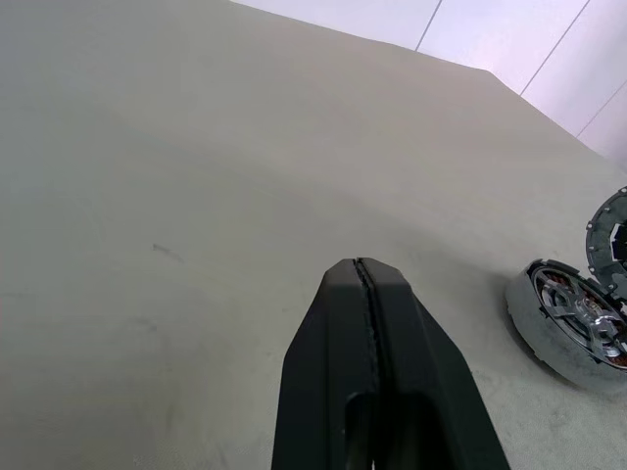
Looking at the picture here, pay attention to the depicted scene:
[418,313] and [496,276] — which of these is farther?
[496,276]

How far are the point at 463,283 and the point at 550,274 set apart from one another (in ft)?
0.197

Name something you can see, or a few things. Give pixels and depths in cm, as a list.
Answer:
- housing (569, 317): 25.0 cm

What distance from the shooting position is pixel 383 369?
0.062 meters

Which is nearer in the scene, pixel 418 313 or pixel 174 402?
pixel 418 313

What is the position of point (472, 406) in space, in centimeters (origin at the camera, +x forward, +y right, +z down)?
(5.9, 2.3, 2.6)

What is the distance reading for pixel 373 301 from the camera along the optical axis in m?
0.073

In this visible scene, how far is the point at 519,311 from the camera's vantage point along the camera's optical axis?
0.866 ft

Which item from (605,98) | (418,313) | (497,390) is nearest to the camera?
(418,313)

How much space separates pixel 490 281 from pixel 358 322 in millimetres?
271

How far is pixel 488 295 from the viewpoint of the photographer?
0.292 m

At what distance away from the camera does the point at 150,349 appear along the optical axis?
177 millimetres

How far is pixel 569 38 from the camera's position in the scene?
2.919ft

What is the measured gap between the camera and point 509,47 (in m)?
0.865

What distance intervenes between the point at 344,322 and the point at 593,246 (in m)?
0.282

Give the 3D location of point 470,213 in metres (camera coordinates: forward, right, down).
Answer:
(0.373, 0.146, -0.023)

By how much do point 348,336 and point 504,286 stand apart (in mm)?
280

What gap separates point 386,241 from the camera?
29.5 cm
